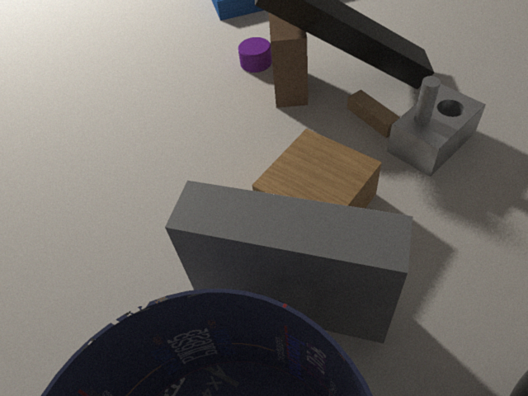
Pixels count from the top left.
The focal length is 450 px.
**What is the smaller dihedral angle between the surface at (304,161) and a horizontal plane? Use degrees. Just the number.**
0

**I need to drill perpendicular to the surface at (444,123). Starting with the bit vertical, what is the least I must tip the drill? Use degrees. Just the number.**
0

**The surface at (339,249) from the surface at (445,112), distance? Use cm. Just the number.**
24.0

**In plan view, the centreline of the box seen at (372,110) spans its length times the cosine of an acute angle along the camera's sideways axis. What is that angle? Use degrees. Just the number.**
55

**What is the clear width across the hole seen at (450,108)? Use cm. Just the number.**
2.3

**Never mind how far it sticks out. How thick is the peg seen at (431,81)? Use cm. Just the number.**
1.4

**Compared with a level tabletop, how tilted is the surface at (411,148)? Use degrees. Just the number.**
90

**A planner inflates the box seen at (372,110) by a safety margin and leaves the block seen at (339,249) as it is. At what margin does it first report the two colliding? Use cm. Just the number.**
16.2

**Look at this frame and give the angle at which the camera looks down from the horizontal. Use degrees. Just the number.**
52

